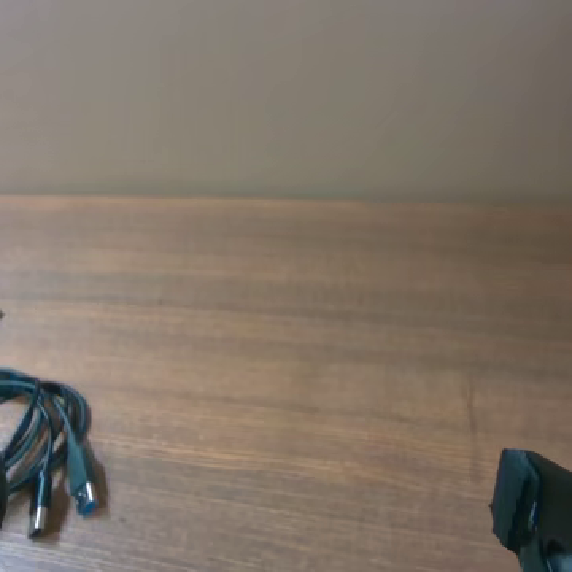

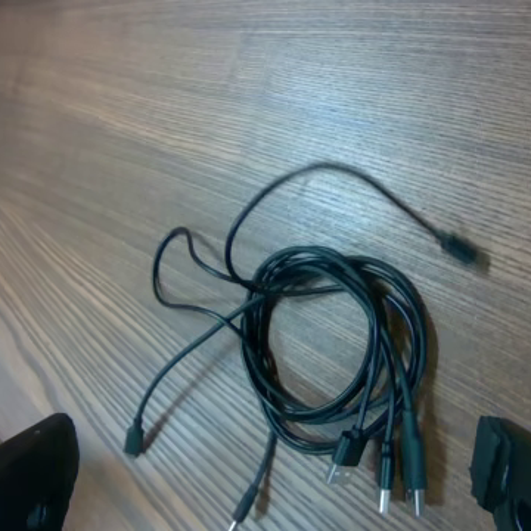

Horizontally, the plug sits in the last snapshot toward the right.
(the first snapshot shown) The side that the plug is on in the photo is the left.
